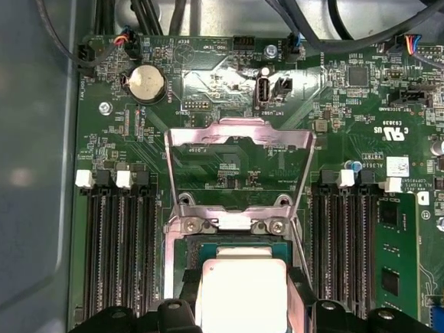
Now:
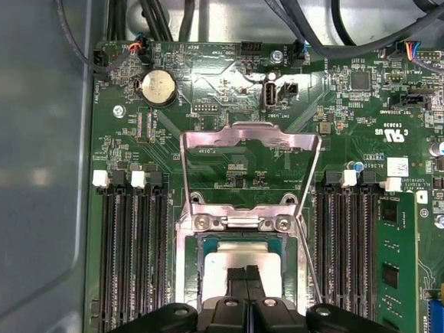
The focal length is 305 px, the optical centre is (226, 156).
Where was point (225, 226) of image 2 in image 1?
[216, 228]
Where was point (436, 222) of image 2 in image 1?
[438, 224]
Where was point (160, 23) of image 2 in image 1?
[149, 17]
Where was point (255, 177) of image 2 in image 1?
[248, 178]
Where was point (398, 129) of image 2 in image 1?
[398, 127]
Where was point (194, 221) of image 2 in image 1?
[183, 224]
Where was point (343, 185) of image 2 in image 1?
[340, 186]
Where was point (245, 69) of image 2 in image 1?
[237, 64]
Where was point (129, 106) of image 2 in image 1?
[116, 102]
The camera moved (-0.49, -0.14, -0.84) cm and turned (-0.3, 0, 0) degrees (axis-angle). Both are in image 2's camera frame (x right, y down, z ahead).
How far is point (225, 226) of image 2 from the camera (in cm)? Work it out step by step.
In image 1: (216, 228)
Lens distortion: small
Corrected for the turn = (216, 228) rotated by (0.3, 0, 0) degrees = (216, 226)
Shift in x = 216 - 225 = -9 px, too small to triangulate
Estimated depth: about 17.3 cm
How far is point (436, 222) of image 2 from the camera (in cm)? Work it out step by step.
In image 1: (438, 224)
Lens distortion: small
Corrected for the turn = (438, 224) rotated by (0.3, 0, 0) degrees = (438, 222)
Shift in x = 438 - 436 = 2 px, too small to triangulate
Estimated depth: about 18.1 cm
